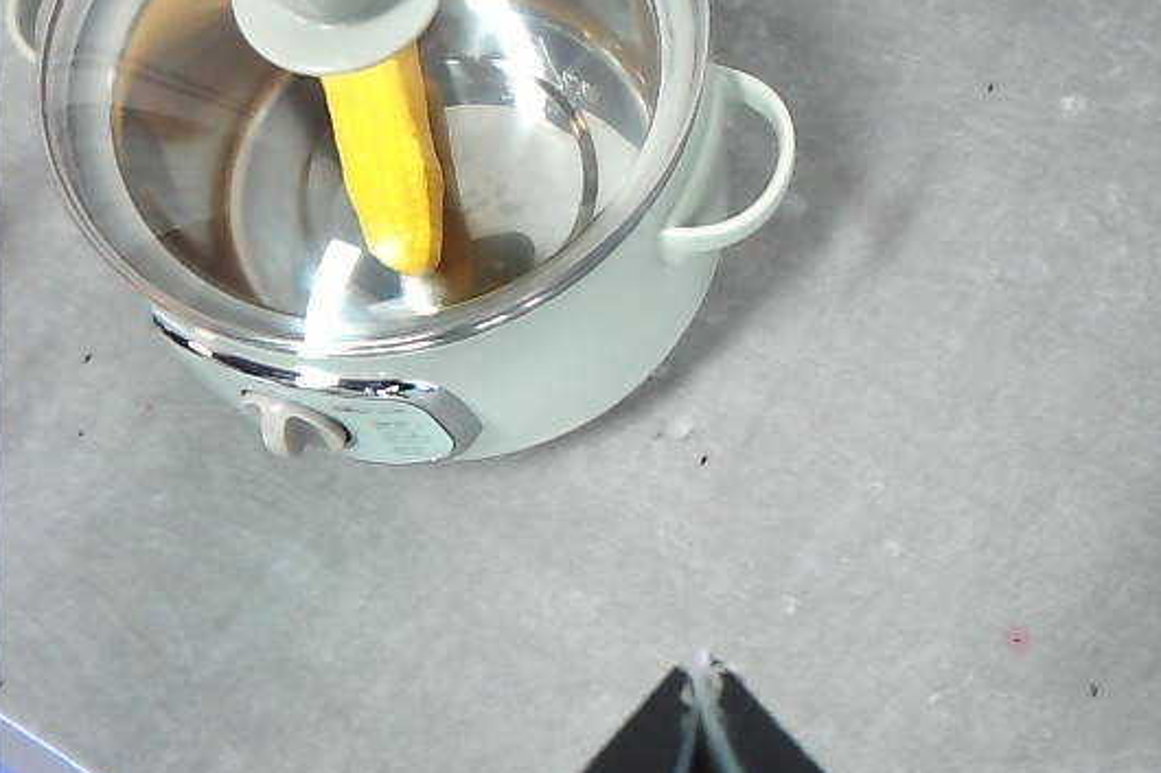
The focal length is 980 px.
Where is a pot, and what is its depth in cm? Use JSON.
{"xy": [561, 373], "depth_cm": 37.5}
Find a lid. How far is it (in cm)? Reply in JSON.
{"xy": [561, 110], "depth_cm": 46.1}
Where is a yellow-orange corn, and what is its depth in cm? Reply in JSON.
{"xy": [386, 143], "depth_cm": 35.7}
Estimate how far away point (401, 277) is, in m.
0.393
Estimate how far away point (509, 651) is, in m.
0.437
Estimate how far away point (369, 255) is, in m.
0.405
